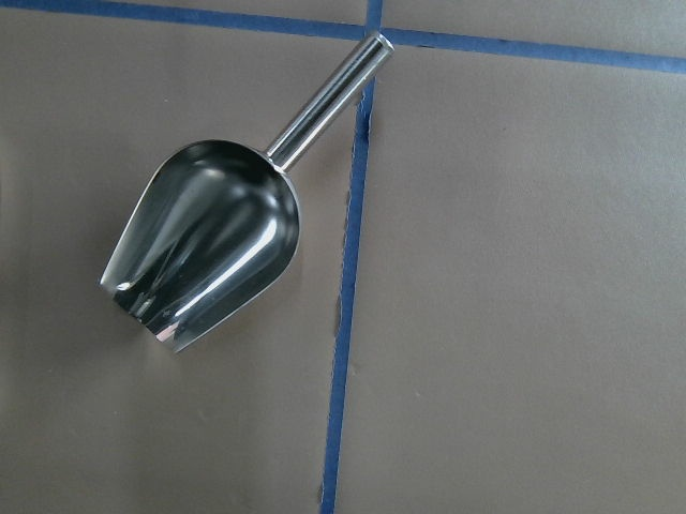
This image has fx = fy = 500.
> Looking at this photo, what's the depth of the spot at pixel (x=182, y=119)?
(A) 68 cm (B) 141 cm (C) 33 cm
C
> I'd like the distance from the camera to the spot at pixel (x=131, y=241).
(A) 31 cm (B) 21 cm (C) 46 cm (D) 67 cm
A
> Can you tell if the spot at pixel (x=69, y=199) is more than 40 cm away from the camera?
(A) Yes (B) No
B
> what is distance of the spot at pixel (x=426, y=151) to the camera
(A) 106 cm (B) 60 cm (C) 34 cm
C
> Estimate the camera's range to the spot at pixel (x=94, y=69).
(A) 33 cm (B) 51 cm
A
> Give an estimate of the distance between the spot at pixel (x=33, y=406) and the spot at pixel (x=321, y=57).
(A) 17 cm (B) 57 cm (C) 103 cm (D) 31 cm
D
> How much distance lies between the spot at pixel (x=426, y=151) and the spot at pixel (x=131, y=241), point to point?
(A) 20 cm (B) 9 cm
A
